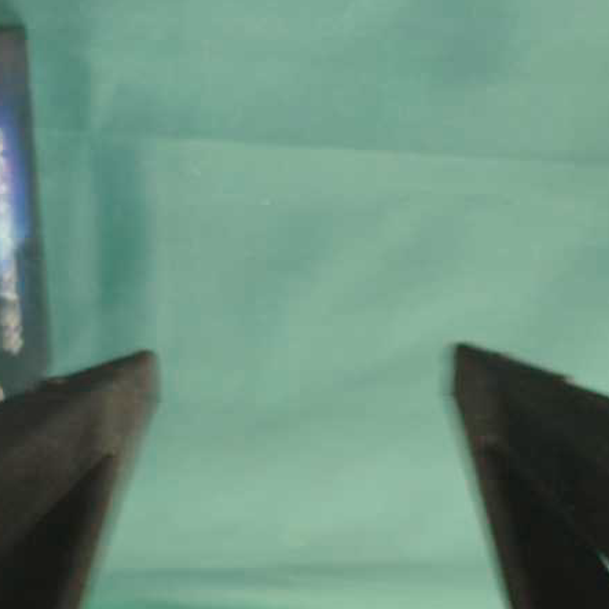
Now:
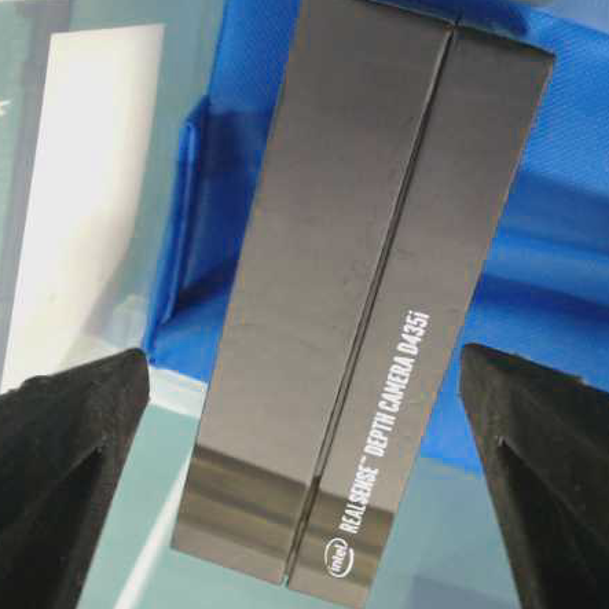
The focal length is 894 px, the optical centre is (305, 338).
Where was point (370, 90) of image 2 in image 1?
out of view
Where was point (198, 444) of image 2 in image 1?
out of view
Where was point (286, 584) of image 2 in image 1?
out of view
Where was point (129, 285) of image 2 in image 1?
out of view
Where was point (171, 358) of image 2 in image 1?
out of view
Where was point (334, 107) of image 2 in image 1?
out of view
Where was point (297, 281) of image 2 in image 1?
out of view
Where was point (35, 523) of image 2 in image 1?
on the gripper
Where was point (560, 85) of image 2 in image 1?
out of view
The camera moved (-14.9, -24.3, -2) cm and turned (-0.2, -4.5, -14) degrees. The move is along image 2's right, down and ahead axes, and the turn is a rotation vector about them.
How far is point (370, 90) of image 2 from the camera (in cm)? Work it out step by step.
In image 1: out of view, so can't triangulate
Depth ≈ 18.0 cm
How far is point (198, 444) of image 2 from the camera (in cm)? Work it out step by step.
In image 1: out of view, so can't triangulate
Depth ≈ 21.7 cm
